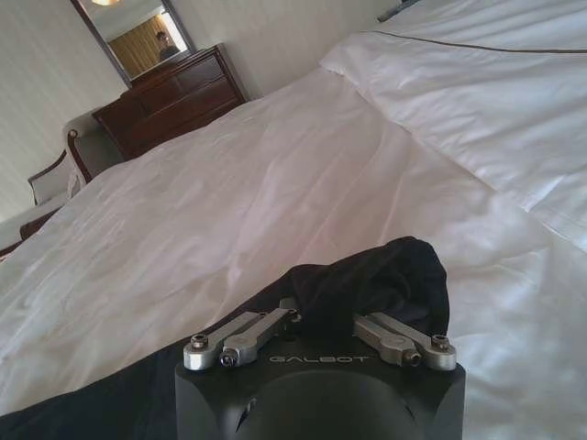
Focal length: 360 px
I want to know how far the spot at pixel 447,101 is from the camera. Maybe 20.7 in.
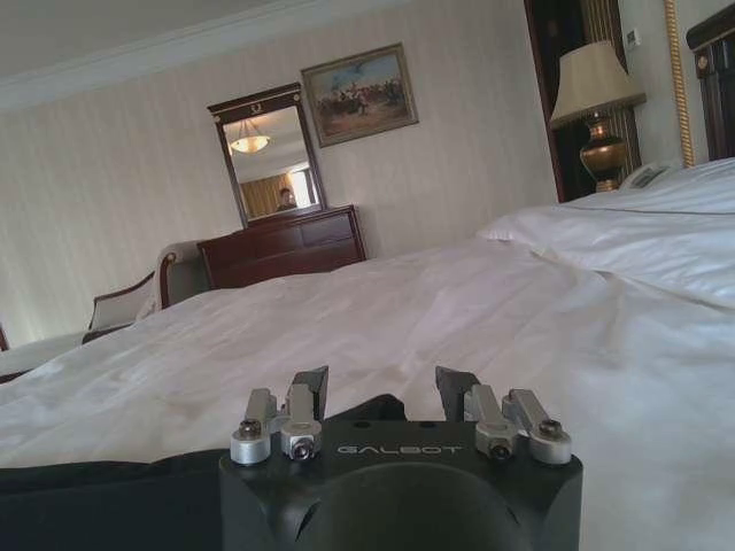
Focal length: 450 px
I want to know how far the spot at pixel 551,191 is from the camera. Maybe 139.1 in.
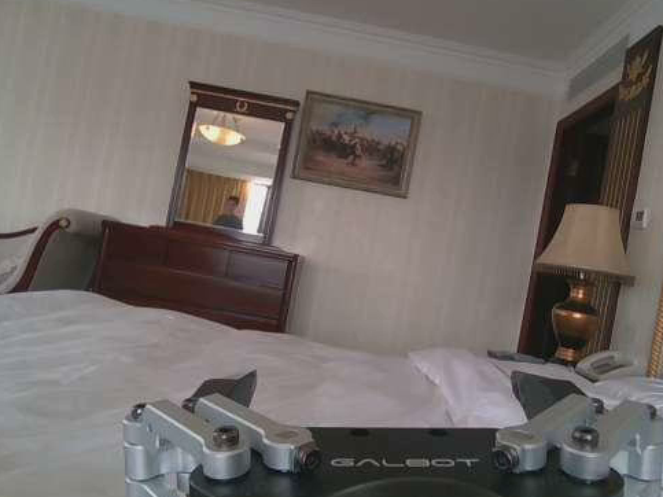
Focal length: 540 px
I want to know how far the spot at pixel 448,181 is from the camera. Maybe 145.2 in.
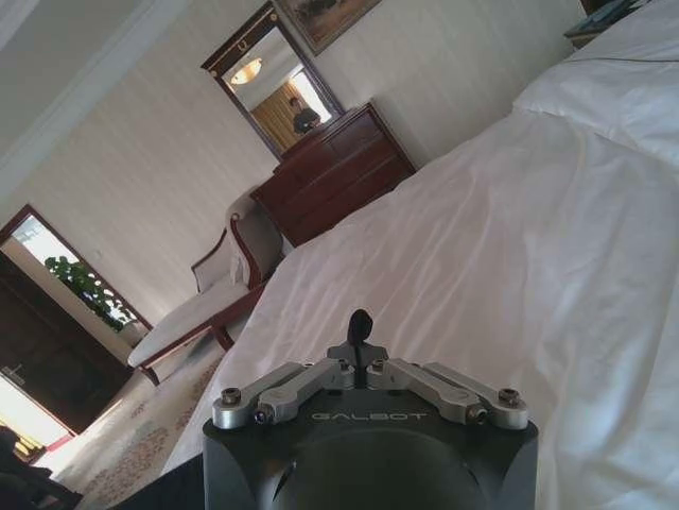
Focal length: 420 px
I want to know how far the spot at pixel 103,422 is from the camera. Maybe 158.7 in.
